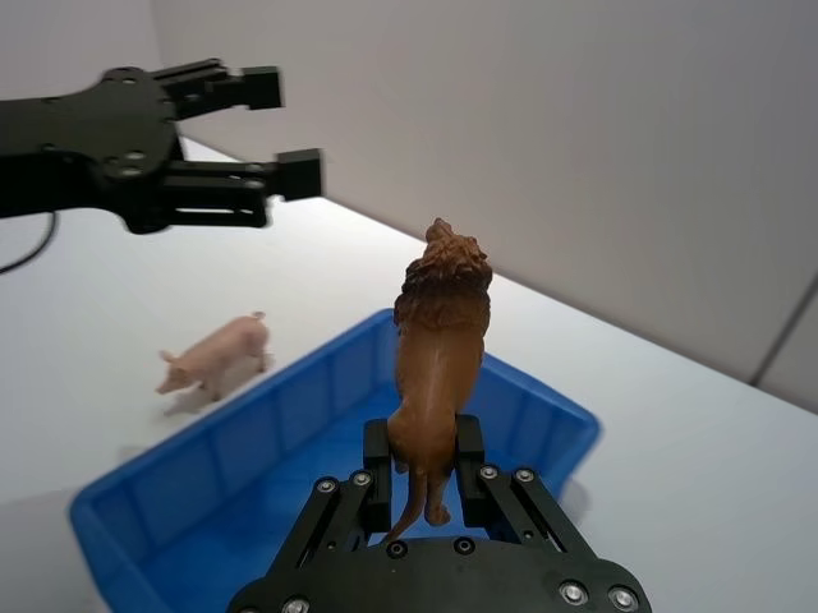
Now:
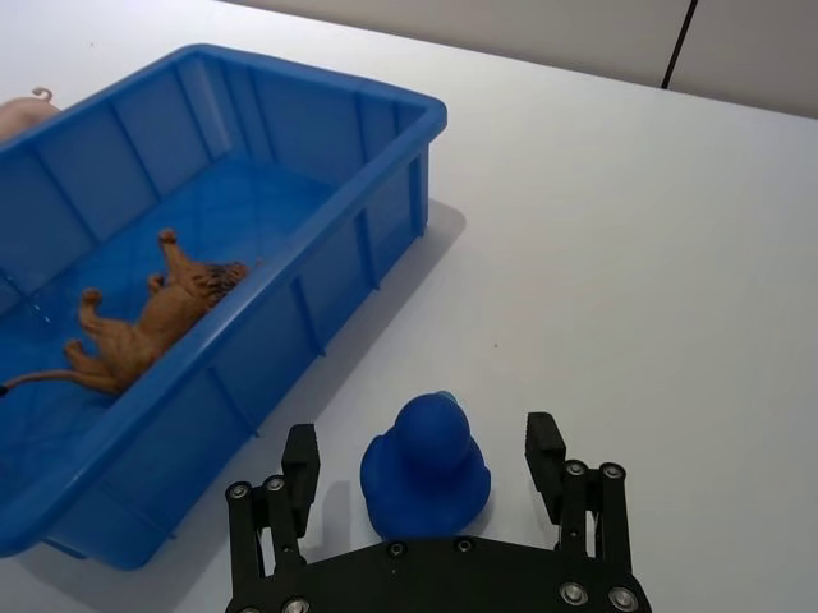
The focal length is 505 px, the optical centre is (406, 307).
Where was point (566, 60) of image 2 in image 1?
[668, 341]
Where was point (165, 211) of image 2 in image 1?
[336, 434]
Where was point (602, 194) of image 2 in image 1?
[708, 495]
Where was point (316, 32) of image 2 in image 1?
hidden
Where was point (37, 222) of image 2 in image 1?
[256, 445]
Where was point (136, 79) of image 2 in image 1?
[349, 338]
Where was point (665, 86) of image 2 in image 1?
[755, 383]
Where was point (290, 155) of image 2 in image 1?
hidden
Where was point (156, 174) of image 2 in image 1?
[337, 403]
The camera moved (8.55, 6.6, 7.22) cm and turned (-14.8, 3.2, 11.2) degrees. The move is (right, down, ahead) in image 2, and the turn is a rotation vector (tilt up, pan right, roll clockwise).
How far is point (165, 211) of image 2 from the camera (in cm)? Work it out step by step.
Same point in image 1: (336, 434)
Lens distortion: small
Corrected for the turn = (336, 434) rotated by (14.8, -3.2, -11.2) degrees = (323, 316)
Shift in x = 323 - 165 = 158 px
Pixels from centre = 323 - 406 = -83 px
Depth = (focal length * move right - pixels from centre * move ahead) / shift = (505 * 8.55 - (-83) * 7.22) / 158 = (4317.75 - (-599.26)) / 158 = 4917.01 / 158 = 31.1 cm
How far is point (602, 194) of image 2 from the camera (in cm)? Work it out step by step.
Same point in image 1: (708, 495)
Lens distortion: small
Corrected for the turn = (708, 495) rotated by (14.8, -3.2, -11.2) degrees = (675, 300)
Shift in y = 300 - 194 = 106 px
Pixels from centre = 300 - 307 = -7 px
Depth = (focal length * move down - pixels from centre * move ahead) / shift = (505 * 6.6 - (-7) * 7.22) / 106 = (3333 - (-50.54)) / 106 = 3383.54 / 106 = 31.9 cm
